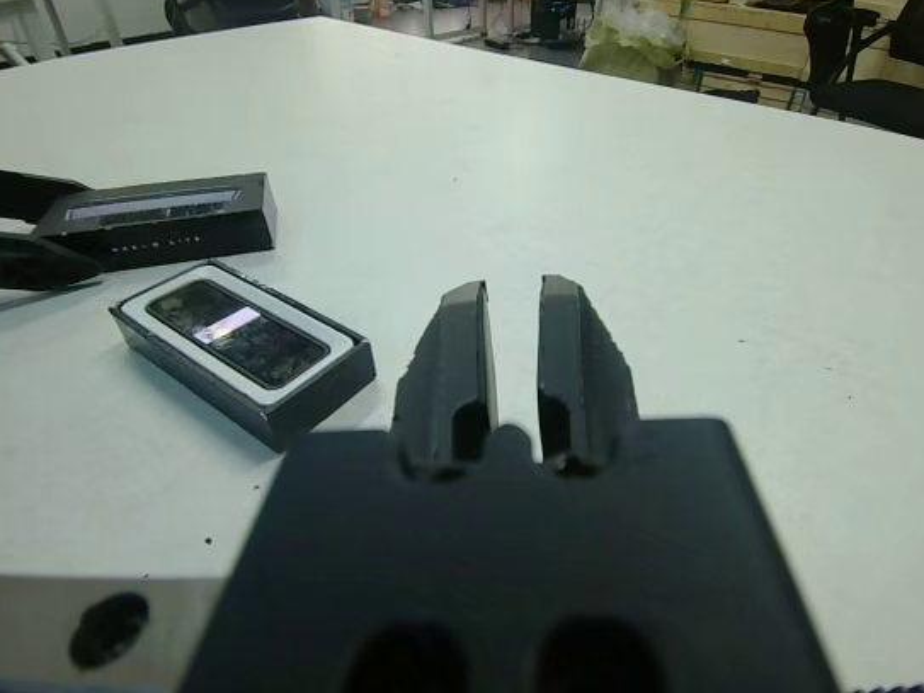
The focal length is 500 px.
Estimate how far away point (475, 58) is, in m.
0.733
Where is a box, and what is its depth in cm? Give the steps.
Pixel: (233, 360)
Endpoints: (203, 397), (278, 294)
Apparent size = sqrt((278 - 203)^2 + (397 - 294)^2) = 127 px
Physical size ≈ 5.2 cm
Depth = focal length * physical size / apparent size = 500 * 5.2 / 127 = 20.5 cm
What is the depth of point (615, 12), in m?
2.330
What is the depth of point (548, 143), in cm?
45.8
